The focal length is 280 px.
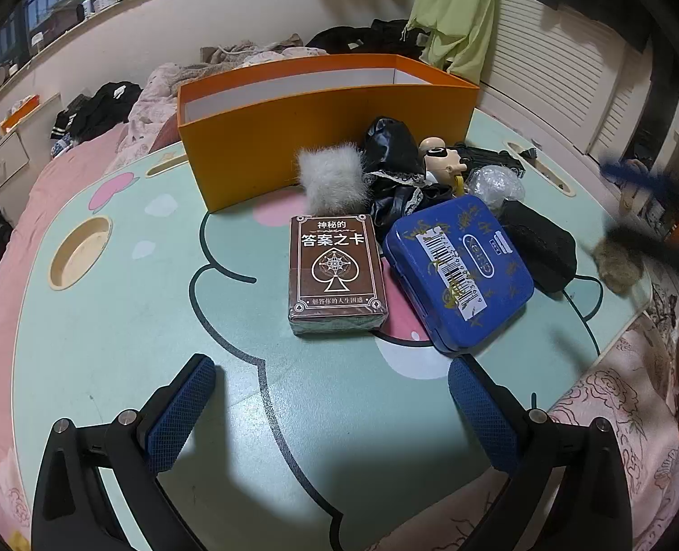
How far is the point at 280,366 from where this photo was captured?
0.119m

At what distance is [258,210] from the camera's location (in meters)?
0.175

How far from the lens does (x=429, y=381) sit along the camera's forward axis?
0.113 meters

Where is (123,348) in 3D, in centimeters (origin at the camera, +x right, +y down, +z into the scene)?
(-12.0, 3.9, 11.7)

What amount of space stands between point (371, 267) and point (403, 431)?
7.3cm

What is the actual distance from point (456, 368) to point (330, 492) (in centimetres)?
7.3

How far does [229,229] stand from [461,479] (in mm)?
185

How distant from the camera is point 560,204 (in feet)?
0.625

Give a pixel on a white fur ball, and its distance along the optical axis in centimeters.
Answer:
(330, 179), 14.0 centimeters

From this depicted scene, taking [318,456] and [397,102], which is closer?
[318,456]

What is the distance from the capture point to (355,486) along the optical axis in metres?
0.087

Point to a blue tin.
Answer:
(461, 274)

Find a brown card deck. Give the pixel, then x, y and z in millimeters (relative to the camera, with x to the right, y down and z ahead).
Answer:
(334, 274), at (-2, 0, 121)

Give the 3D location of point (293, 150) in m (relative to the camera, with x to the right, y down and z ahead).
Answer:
(-0.028, -0.078, 0.160)

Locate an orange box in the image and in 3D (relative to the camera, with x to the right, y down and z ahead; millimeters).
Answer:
[287,125], at (-29, -87, 144)

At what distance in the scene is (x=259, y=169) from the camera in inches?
6.38

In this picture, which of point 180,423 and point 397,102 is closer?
point 180,423

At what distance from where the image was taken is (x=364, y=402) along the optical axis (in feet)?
0.359

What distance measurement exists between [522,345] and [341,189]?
12.4 cm

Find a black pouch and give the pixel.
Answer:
[540, 251]

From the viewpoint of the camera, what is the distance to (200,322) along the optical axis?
0.129 meters

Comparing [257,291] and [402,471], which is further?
[257,291]

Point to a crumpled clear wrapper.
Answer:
(497, 186)
